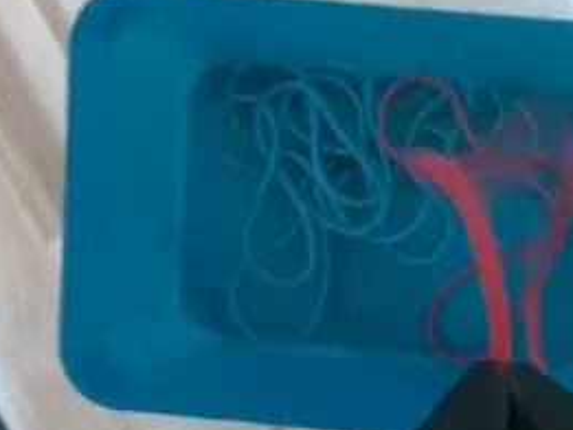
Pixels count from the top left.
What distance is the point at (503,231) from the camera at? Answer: About 26.0 centimeters.
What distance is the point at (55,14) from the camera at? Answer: About 30.0 centimeters.
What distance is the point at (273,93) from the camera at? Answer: About 27.4 centimeters.
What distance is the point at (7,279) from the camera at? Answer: About 31.0 centimeters.
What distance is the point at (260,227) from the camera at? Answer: About 28.2 centimeters.
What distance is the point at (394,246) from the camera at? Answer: About 26.9 centimeters.
